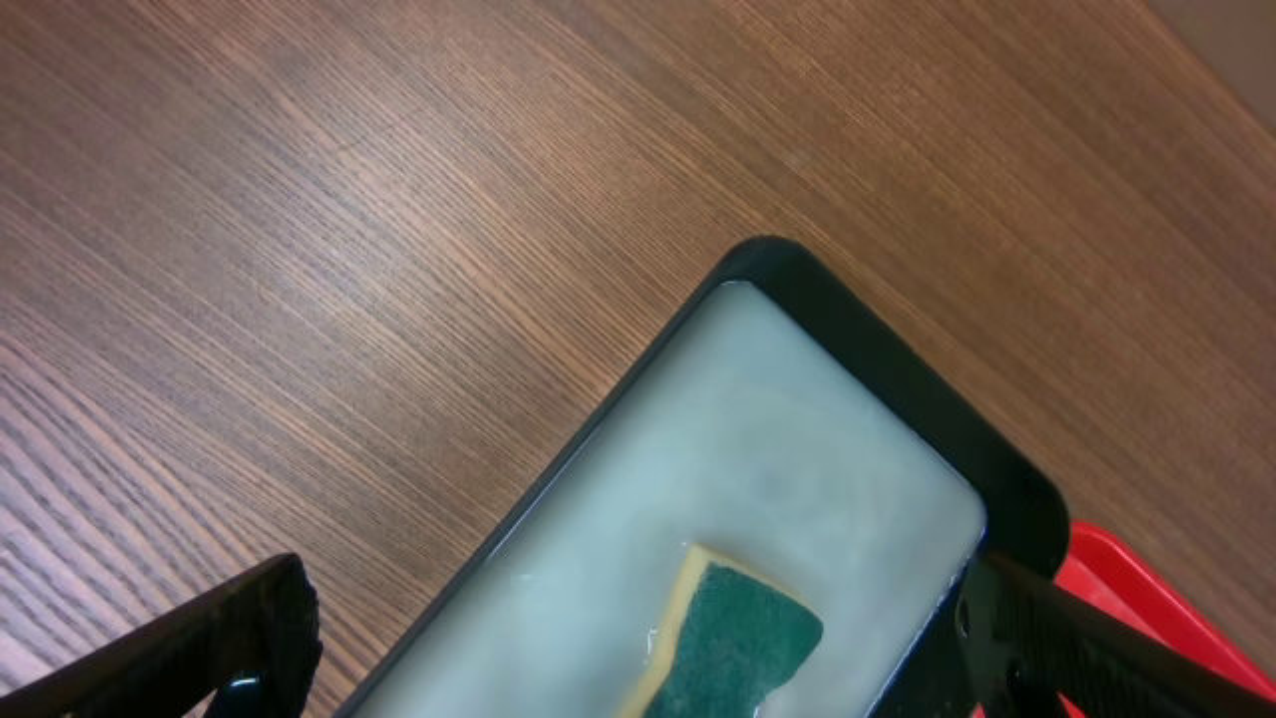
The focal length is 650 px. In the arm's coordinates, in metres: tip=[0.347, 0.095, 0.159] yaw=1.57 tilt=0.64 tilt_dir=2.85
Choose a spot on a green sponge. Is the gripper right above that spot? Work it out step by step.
Green sponge: at (738, 635)
Going straight down, the gripper lands at: (548, 506)
Offset right in the image ≈ 0.069 m
Offset up in the image ≈ -0.046 m
Image right, in the arm's axes = (cos(yaw), sin(yaw)) = (cos(1.57), sin(1.57)) = (0.001, 1.000)
Image up, in the arm's axes = (-sin(yaw), cos(yaw)) = (-1.000, 0.001)
Move = offset right · image right + offset up · image up = 0.069 · (0.001, 1.000) + (-0.046) · (-1.000, 0.001) = (0.046, 0.069) m
Target = tip + move = (0.347, 0.095) + (0.046, 0.069) = (0.393, 0.164) m
Distance to move = √(0.046² + 0.069²) = 0.083 m
Lined up (within 0.02 m)? 0.083 ≥ 0.02, so no
